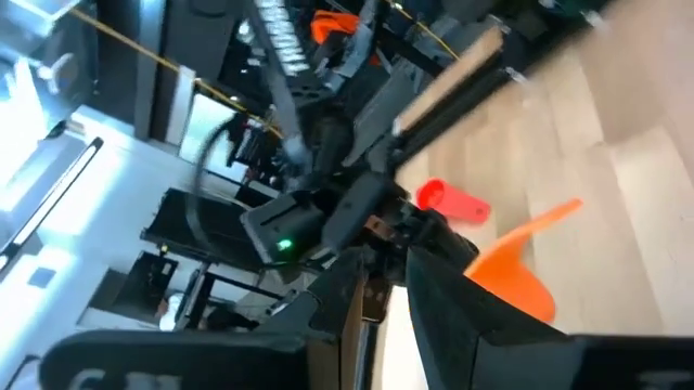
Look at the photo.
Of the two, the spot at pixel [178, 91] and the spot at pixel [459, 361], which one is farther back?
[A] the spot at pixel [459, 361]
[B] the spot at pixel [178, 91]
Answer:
[B] the spot at pixel [178, 91]
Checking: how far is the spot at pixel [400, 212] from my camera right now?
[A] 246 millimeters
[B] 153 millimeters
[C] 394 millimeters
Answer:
[A] 246 millimeters
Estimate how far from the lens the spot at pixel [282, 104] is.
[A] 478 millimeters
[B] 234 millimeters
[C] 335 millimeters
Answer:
[C] 335 millimeters
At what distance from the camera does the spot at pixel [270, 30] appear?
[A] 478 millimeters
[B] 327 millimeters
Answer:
[B] 327 millimeters
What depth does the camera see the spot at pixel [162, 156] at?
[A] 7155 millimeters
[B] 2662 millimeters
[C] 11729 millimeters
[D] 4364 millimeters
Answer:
[D] 4364 millimeters
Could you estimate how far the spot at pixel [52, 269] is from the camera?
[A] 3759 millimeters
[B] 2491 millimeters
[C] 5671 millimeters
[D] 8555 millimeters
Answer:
[A] 3759 millimeters
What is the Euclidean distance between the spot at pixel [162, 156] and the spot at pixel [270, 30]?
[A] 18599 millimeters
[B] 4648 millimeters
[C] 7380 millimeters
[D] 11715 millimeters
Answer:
[B] 4648 millimeters
